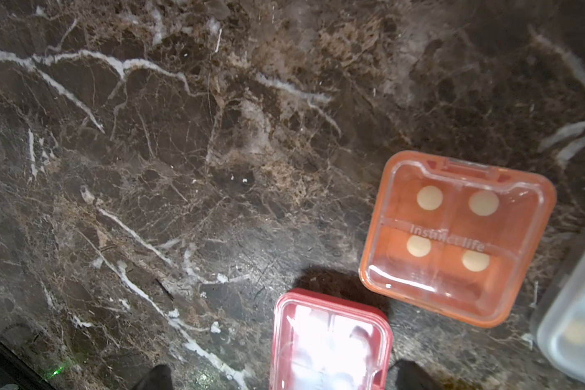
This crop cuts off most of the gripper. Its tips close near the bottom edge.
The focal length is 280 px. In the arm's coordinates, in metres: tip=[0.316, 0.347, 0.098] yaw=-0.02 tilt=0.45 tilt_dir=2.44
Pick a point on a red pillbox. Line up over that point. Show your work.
Red pillbox: at (327, 372)
Going straight down, the gripper lands at: (334, 282)
Gap right in the image ≈ 0.000 m
Gap up in the image ≈ -0.047 m
Image right, in the arm's axes = (cos(yaw), sin(yaw)) = (cos(-0.02), sin(-0.02)) = (1.000, -0.020)
Image up, in the arm's axes = (-sin(yaw), cos(yaw)) = (0.020, 1.000)
Move = gap right * image right + gap up * image up = 0.000 * (1.000, -0.020) + (-0.047) * (0.020, 1.000) = (-0.001, -0.047) m
New position = tip + move = (0.316, 0.347) + (-0.001, -0.047) = (0.315, 0.300) m
Length of the move = sqrt((-0.001)^2 + (-0.047)^2) = 0.047 m
Lined up before moving (within 0.02 m)? 0.047 >= 0.02, so no
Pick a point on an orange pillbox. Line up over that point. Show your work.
Orange pillbox: at (455, 239)
Going straight down, the gripper lands at: (334, 282)
Gap right in the image ≈ 0.059 m
Gap up in the image ≈ 0.034 m
Image right, in the arm's axes = (cos(yaw), sin(yaw)) = (cos(-0.02), sin(-0.02)) = (1.000, -0.020)
Image up, in the arm's axes = (-sin(yaw), cos(yaw)) = (0.020, 1.000)
Move = gap right * image right + gap up * image up = 0.059 * (1.000, -0.020) + 0.034 * (0.020, 1.000) = (0.060, 0.033) m
New position = tip + move = (0.316, 0.347) + (0.060, 0.033) = (0.376, 0.380) m
Length of the move = sqrt(0.060^2 + 0.033^2) = 0.068 m
Lined up before moving (within 0.02 m)? 0.068 >= 0.02, so no
